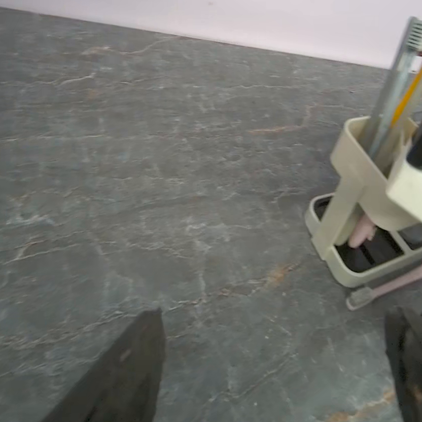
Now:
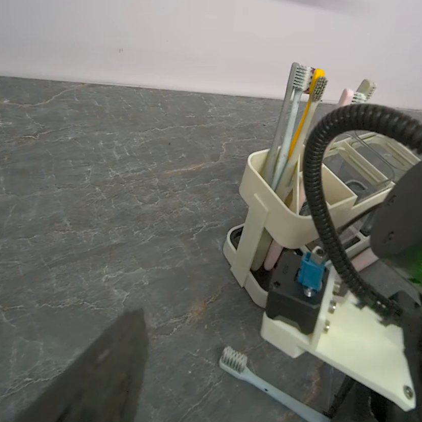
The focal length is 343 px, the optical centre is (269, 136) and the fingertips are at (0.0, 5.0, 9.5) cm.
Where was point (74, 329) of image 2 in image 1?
[159, 272]
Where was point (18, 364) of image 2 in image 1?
[110, 296]
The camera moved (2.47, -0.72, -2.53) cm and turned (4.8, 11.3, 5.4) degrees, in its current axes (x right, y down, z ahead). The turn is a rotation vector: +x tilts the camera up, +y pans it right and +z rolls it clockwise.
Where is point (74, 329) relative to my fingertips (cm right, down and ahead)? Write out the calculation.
Same point in image 1: (159, 272)
Lens distortion: small
With the camera's turn undone = (159, 272) rotated by (-4.8, -11.3, -5.4) degrees = (89, 335)
Shift in x = 89 − 74 = 15 px
Pixels from centre = 89 − 269 = -180 px
Depth = (focal length × move right − pixels from centre × move ahead) ÷ shift = (343 × 2.47 − (-180) × (-2.53)) ÷ 15 = (847.21 − 455.4) ÷ 15 = 391.81 ÷ 15 = 26.1 cm
Right of the camera ≈ -15.0 cm
Down from the camera ≈ 13.8 cm
From the fingertips = (right, down, depth) − fingertips = (-15.0, 13.8, 26.1) − (0.0, 5.0, 9.5) = (-15.0, 8.8, 16.6) cm
Between the fingers? no
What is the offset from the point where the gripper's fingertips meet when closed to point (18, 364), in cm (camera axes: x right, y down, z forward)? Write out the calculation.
Same point in image 1: (110, 296)
Lens distortion: small, but non-square pixels can throw off triangulation
Depth by eye ≈ 23.8 cm
Right of the camera ≈ -17.6 cm
Down from the camera ≈ 14.9 cm
From the fingertips = (right, down, depth) − fingertips = (-17.6, 14.9, 23.8) − (0.0, 5.0, 9.5) = (-17.6, 9.9, 14.3) cm
Between the fingers? no
